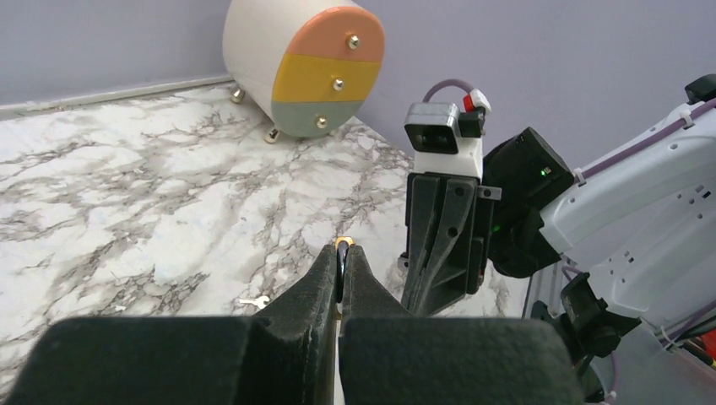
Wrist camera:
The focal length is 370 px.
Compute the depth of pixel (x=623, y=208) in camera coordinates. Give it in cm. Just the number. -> 35.9
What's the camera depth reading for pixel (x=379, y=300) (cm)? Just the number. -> 8.9
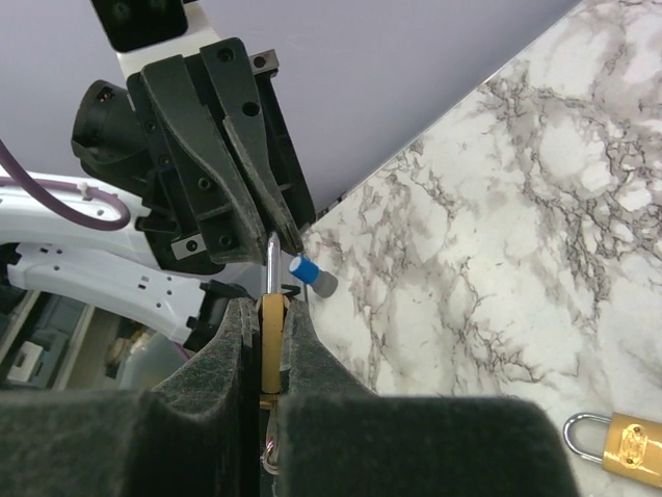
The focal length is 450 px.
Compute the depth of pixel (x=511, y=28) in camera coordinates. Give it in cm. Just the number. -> 63.0
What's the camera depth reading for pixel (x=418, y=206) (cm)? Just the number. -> 57.0
